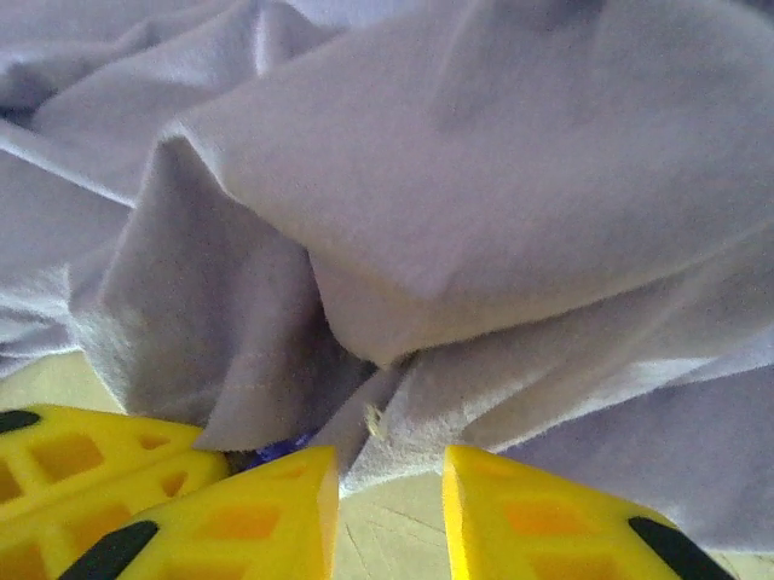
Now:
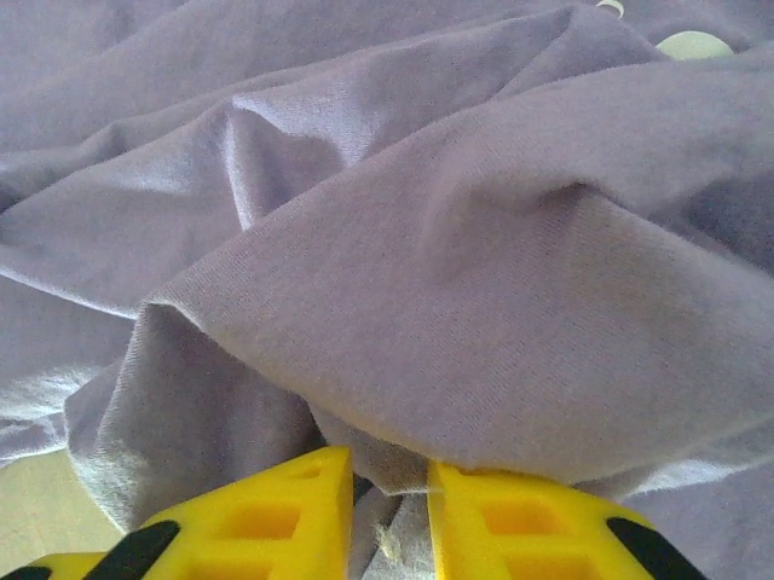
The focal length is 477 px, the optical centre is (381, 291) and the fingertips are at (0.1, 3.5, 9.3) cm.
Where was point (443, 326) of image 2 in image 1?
[449, 172]
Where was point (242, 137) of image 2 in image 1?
[273, 29]
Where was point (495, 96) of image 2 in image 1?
out of view
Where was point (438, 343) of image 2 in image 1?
[444, 189]
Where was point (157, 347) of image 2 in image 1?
[166, 193]
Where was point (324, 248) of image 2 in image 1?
[338, 93]
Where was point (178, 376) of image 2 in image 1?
[184, 234]
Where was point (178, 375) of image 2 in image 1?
[184, 233]
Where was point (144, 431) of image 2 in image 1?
[146, 289]
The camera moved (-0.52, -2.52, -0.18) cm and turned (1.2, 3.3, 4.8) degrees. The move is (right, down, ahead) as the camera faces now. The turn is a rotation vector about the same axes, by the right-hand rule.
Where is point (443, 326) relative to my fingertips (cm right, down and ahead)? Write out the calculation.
In image 1: (449, 172)
Lens distortion: small
Without the rotation = (449, 172) rotated by (-1.2, -3.3, -4.8) degrees = (411, 179)
Parallax in y = 179 - 326 = -147 px
Pixels from centre = 179 - 291 = -112 px
Depth = (focal length * move down - pixels from centre * move ahead) / parallax = (477 * (-2.52) - (-112) * (-0.18)) / (-147) = (-1202.04 - 20.16) / (-147) = -1222.2 / (-147) = 8.3 cm
Right of the camera = (x - centre x) * depth / focal length = (443 - 381) * 8.3 / 477 = 1.1 cm
Down from the camera = (y - centre y) * depth / focal length = (326 - 291) * 8.3 / 477 = 0.6 cm
Offset = (right, down, depth) - fingertips = (1.1, 0.6, 8.3) - (0.1, 3.5, 9.3) = (1.0, -2.9, -1.0) cm
Between the fingers? no
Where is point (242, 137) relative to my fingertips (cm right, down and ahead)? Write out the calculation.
In image 1: (273, 29)
Lens distortion: small
Without the rotation = (273, 29) rotated by (-1.2, -3.3, -4.8) degrees = (224, 49)
Parallax in y = 49 - 137 = -88 px
Pixels from centre = 49 - 291 = -242 px
Depth = (focal length * move down - pixels from centre * move ahead) / parallax = (477 * (-2.52) - (-242) * (-0.18)) / (-88) = (-1202.04 - 43.56) / (-88) = -1245.6 / (-88) = 14.2 cm
Right of the camera = (x - centre x) * depth / focal length = (242 - 381) * 14.2 / 477 = -4.1 cm
Down from the camera = (y - centre y) * depth / focal length = (137 - 291) * 14.2 / 477 = -4.6 cm
Offset = (right, down, depth) - fingertips = (-4.1, -4.6, 14.2) - (0.1, 3.5, 9.3) = (-4.2, -8.1, 4.9) cm
Between the fingers? no
